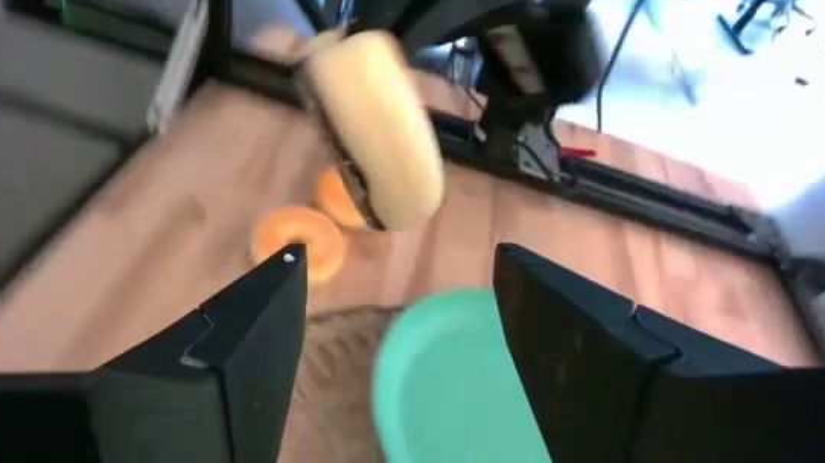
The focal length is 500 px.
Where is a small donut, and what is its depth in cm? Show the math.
Pixel: (294, 226)
Edges: (257, 226), (344, 259)
Apparent size = sqrt((344 - 257)^2 + (259 - 226)^2) = 93 px
Physical size ≈ 8.8 cm
Depth = focal length * physical size / apparent size = 500 * 8.8 / 93 = 47.3 cm
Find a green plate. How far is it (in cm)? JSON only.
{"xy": [452, 415], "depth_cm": 38.3}
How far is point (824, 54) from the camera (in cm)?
327.3
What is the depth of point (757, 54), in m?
3.22
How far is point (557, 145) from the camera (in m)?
0.64
